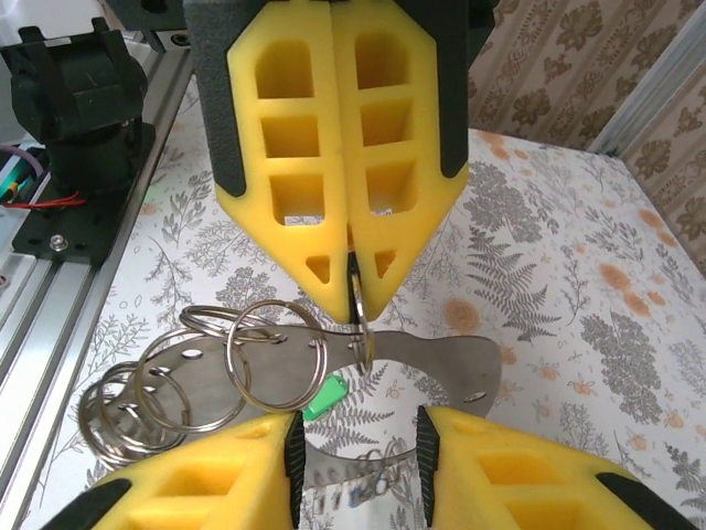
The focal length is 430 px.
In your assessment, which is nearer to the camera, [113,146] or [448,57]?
[448,57]

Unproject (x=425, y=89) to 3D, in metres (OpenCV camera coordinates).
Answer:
(0.013, -0.034, 0.083)

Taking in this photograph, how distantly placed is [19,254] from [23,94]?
130 mm

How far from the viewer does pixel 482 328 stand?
16.80 inches

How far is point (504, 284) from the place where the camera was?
473mm

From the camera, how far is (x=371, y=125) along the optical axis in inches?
3.45

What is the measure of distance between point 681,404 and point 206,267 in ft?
1.58

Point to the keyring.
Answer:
[367,347]

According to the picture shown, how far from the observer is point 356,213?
0.285 feet

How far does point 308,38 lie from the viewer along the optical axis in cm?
7.8

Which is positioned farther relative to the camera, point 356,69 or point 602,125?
point 602,125

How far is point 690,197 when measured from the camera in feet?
2.14

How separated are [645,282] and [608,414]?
0.736 ft

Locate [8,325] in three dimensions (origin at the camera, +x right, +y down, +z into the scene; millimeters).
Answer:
(-261, 45, 319)

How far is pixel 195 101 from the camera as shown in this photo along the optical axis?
1.795 feet

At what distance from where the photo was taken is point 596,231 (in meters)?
0.58

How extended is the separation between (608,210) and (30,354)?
27.41 inches

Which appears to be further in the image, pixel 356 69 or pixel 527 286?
pixel 527 286
